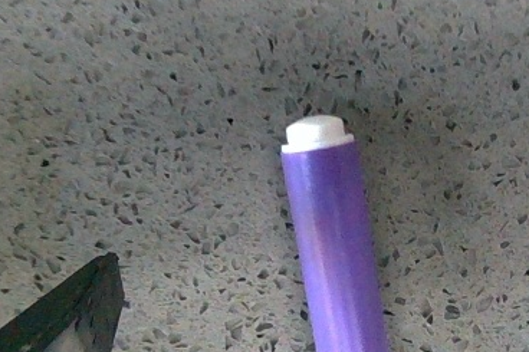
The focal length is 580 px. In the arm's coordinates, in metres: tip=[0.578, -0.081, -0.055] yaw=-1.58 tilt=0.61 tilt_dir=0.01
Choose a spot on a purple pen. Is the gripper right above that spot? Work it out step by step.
Purple pen: at (341, 311)
Going straight down, the gripper lands at: (337, 269)
Error right in the image ≈ 0.001 m
Error up in the image ≈ -0.008 m
Image right, in the arm's axes = (cos(yaw), sin(yaw)) = (cos(-1.58), sin(-1.58)) = (-0.009, -1.000)
Image up, in the arm's axes = (-sin(yaw), cos(yaw)) = (1.000, -0.009)
Move = error right * image right + error up * image up = 0.001 * (-0.009, -1.000) + (-0.008) * (1.000, -0.009) = (-0.008, -0.001) m
New position = tip + move = (0.578, -0.081) + (-0.008, -0.001) = (0.570, -0.082) m
Length of the move = sqrt((-0.008)^2 + (-0.001)^2) = 0.008 m
Lined up (within 0.02 m)? 0.008 < 0.02, so yes
